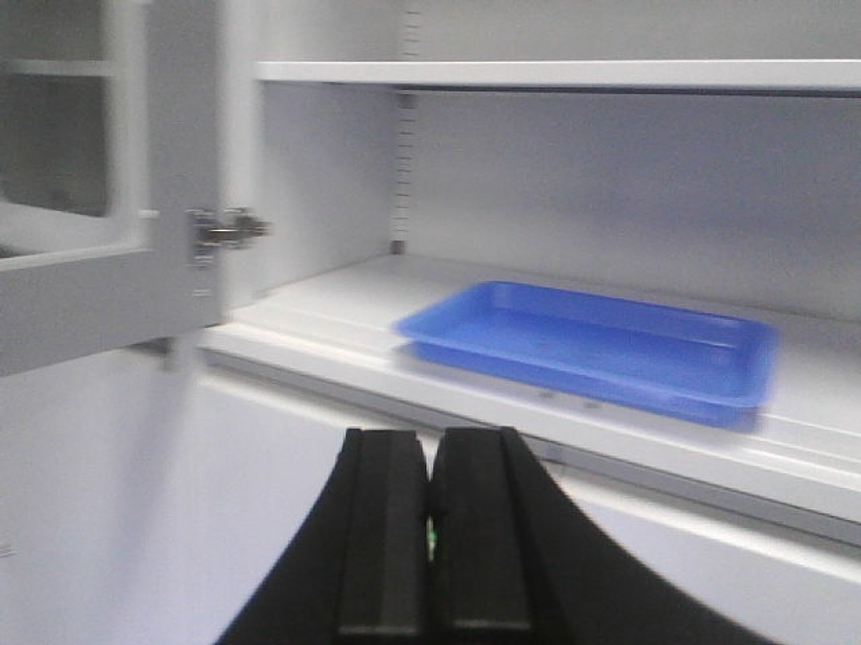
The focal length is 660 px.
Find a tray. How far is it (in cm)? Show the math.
Position in the image: (694, 366)
Endpoints: (406, 317), (767, 379)
Size in pixels = √((767 − 406)² + (379 − 317)²) = 366 px
True size ≈ 32.4 cm
Distance from the camera = focal length × true size / size in pixels = 660 × 32.4 / 366 = 58.4 cm
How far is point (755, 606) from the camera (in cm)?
48.1
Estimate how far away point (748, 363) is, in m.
0.599
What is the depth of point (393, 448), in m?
0.109
